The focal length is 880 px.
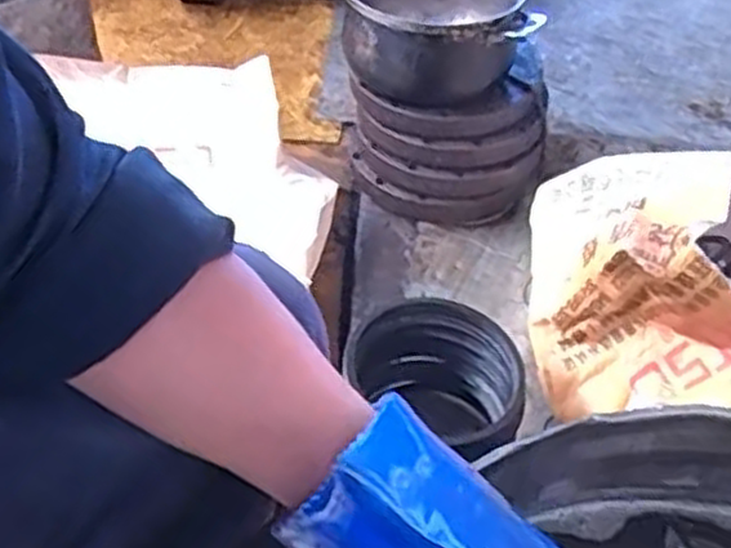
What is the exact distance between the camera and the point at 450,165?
101.0cm

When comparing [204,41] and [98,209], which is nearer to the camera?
[98,209]

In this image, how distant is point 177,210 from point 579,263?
53.6cm

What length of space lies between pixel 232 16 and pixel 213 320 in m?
1.121

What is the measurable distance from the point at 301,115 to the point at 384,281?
0.347 metres

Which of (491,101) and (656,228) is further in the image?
(491,101)

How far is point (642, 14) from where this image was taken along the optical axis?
4.749ft

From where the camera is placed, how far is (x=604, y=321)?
834 mm

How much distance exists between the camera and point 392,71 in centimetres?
96.6

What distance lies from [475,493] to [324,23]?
1.160m

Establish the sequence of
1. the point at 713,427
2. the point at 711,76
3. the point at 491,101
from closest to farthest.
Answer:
the point at 713,427 → the point at 491,101 → the point at 711,76

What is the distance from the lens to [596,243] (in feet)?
2.675

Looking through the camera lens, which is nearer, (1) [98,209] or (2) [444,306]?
(1) [98,209]

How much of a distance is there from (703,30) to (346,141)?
653 millimetres

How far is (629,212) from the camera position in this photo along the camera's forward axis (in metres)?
0.810

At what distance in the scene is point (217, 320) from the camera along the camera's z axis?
0.379 meters

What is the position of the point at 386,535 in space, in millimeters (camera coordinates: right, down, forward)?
(8, 95, 328)

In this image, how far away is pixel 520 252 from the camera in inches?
40.49

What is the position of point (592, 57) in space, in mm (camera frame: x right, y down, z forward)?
(356, -340, 1350)

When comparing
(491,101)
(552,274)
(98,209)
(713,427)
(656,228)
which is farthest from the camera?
(491,101)

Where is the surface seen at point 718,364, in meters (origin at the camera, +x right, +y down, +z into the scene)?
(0.317, 0.081, 0.785)

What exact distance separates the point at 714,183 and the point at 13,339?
0.613 metres

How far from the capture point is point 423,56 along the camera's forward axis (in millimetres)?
927
